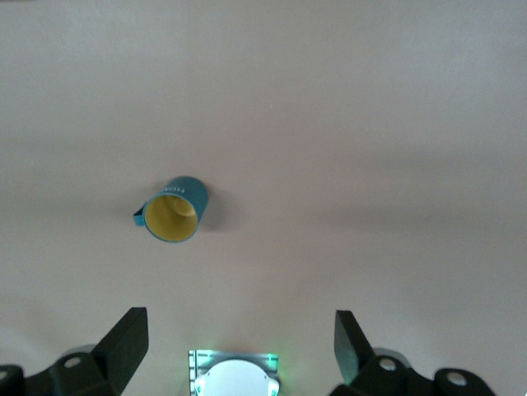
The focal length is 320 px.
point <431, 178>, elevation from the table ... 0 mm
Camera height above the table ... 523 mm
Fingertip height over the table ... 392 mm
